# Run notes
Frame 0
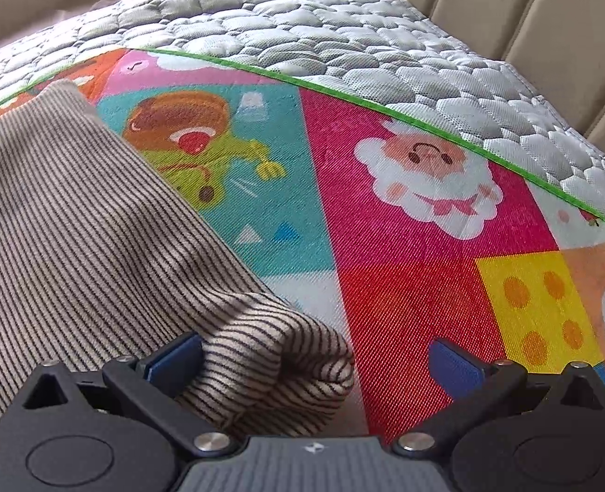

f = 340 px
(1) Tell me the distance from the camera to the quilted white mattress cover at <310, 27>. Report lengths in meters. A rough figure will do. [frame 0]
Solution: 0.41
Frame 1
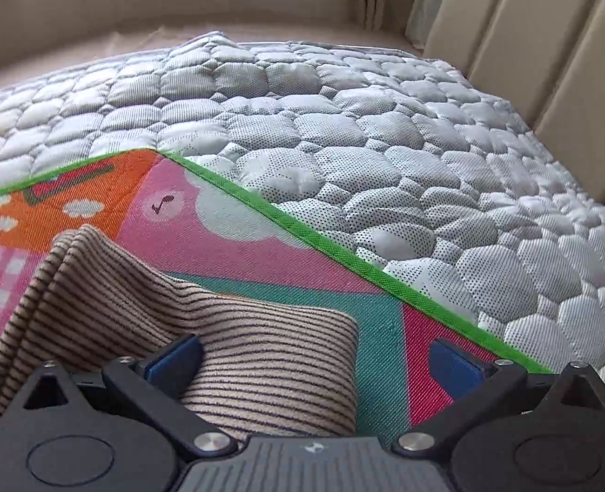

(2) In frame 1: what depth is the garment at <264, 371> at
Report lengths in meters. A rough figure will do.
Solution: 0.11
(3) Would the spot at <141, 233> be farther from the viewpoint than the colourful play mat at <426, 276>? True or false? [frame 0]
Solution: false
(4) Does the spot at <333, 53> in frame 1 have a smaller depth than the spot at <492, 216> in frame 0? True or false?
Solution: false
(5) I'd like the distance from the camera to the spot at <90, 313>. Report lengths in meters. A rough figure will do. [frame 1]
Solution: 0.10
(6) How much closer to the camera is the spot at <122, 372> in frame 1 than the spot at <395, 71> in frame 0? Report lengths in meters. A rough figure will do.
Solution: 0.29
